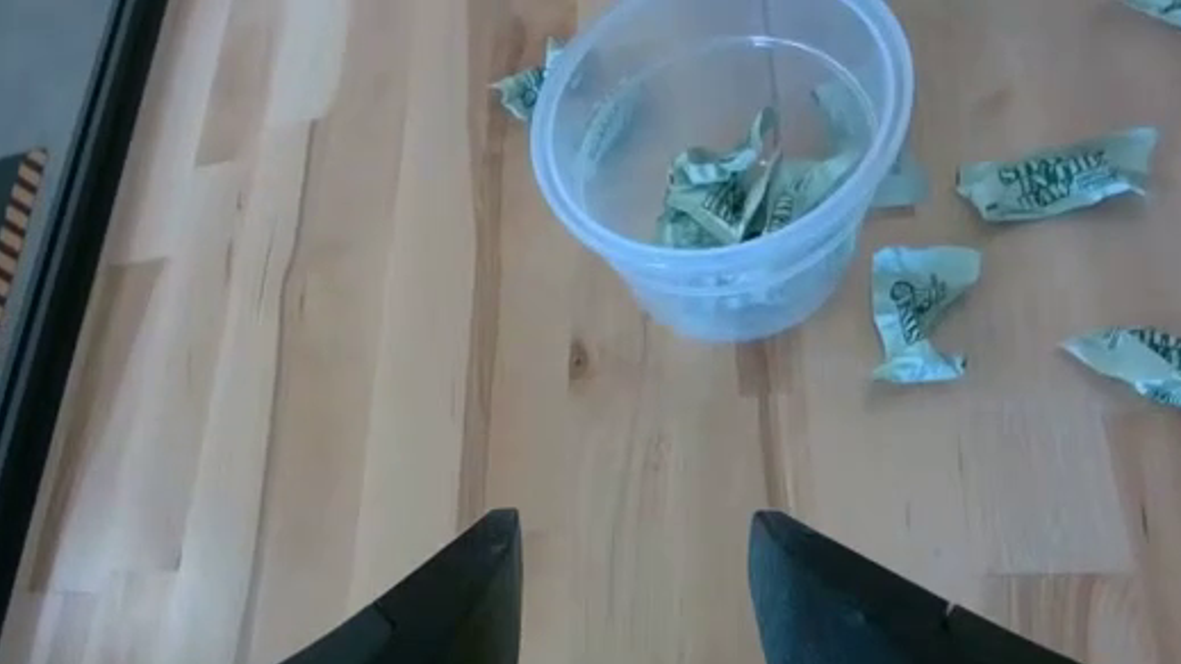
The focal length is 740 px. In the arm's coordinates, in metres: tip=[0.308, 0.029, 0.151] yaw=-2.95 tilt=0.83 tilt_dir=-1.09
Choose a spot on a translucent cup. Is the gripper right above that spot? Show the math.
Translucent cup: at (663, 80)
Going straight down, the gripper lands at: (739, 656)
Offset right in the picture ≈ -0.001 m
Offset up in the picture ≈ 0.179 m
Picture right, in the arm's axes = (cos(yaw), sin(yaw)) = (cos(-2.95), sin(-2.95)) = (-0.982, -0.190)
Picture up, in the arm's axes = (-sin(yaw), cos(yaw)) = (0.190, -0.982)
Move = offset right · picture right + offset up · picture up = -0.001 · (-0.982, -0.190) + 0.179 · (0.190, -0.982) = (0.035, -0.176) m
Goal = tip + move = (0.308, 0.029) + (0.035, -0.176) = (0.343, -0.147) m
Distance to move = √(0.035² + (-0.176)²) = 0.179 m
Lined up (within 0.02 m)? 0.179 ≥ 0.02, so no
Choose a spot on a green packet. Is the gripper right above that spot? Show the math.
Green packet: at (1173, 369)
Going straight down, the gripper lands at: (739, 656)
Offset right in the picture ≈ 0.136 m
Offset up in the picture ≈ 0.075 m
Picture right, in the arm's axes = (cos(yaw), sin(yaw)) = (cos(-2.95), sin(-2.95)) = (-0.982, -0.190)
Picture up, in the arm's axes = (-sin(yaw), cos(yaw)) = (0.190, -0.982)
Move = offset right · picture right + offset up · picture up = 0.136 · (-0.982, -0.190) + 0.075 · (0.190, -0.982) = (-0.119, -0.099) m
Goal = tip + move = (0.308, 0.029) + (-0.119, -0.099) = (0.189, -0.070) m
Distance to move = √((-0.119)² + (-0.099)²) = 0.155 m
Lined up (within 0.02 m)? 0.155 ≥ 0.02, so no
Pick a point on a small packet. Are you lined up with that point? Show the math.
Small packet: at (925, 278)
Going straight down, the gripper lands at: (739, 656)
Offset right in the picture ≈ 0.076 m
Offset up in the picture ≈ 0.119 m
Picture right, in the arm's axes = (cos(yaw), sin(yaw)) = (cos(-2.95), sin(-2.95)) = (-0.982, -0.190)
Picture up, in the arm's axes = (-sin(yaw), cos(yaw)) = (0.190, -0.982)
Move = offset right · picture right + offset up · picture up = 0.076 · (-0.982, -0.190) + 0.119 · (0.190, -0.982) = (-0.052, -0.131) m
Goal = tip + move = (0.308, 0.029) + (-0.052, -0.131) = (0.256, -0.102) m
Distance to move = √((-0.052)² + (-0.131)²) = 0.141 m
Lined up (within 0.02 m)? 0.141 ≥ 0.02, so no
